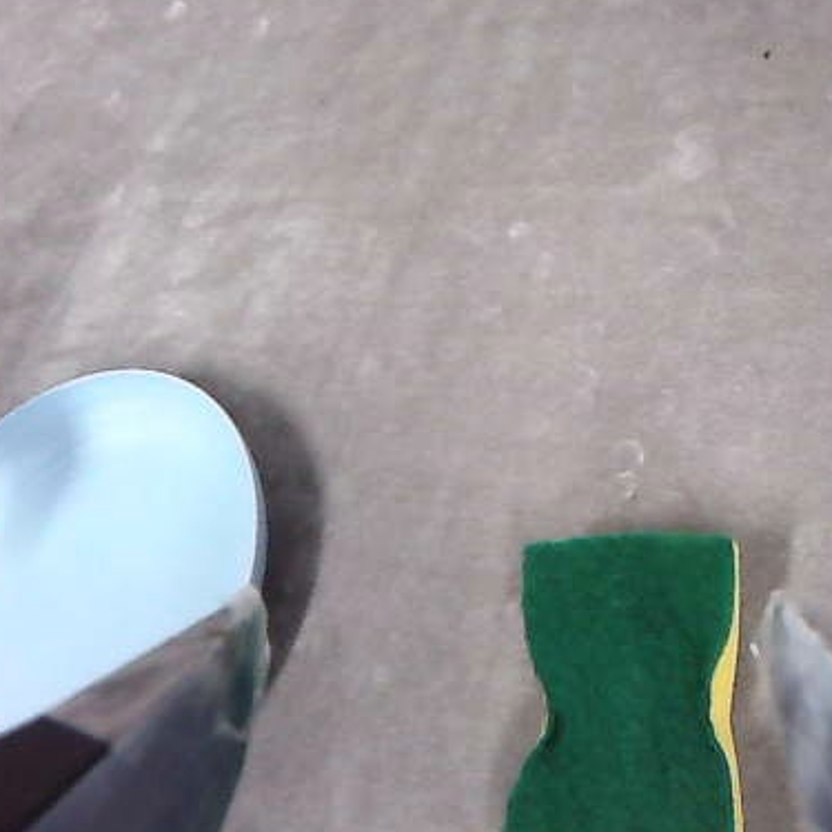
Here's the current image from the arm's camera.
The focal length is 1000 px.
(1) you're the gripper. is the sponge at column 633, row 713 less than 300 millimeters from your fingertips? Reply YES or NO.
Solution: YES
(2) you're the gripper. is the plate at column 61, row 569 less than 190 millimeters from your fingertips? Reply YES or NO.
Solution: NO
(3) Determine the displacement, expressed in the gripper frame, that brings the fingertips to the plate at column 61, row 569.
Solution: left 196 millimeters, then down 139 millimeters, then forward 266 millimeters
